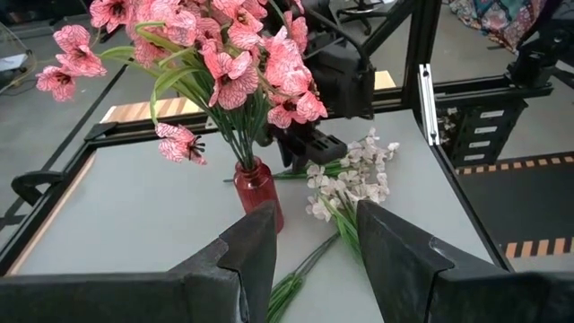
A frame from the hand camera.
what's the in-plane offset to the pink flower near (56, 77) from the tool tip's line
A) 17 centimeters right and 4 centimeters down B) 17 centimeters left and 4 centimeters down C) 17 centimeters left and 4 centimeters up D) 17 centimeters right and 4 centimeters up
C
Along the approach vector, what's the offset from the TCP to the red vase near (254, 182)?
A) 12 centimeters B) 6 centimeters C) 25 centimeters D) 50 centimeters
C
Is the red vase near (254, 182) found on the right side of the jaws from the camera's view?
A) No B) Yes
A
Guess how far the pink flower near (56, 77) is from the lens.
A) 13 centimeters B) 19 centimeters
B
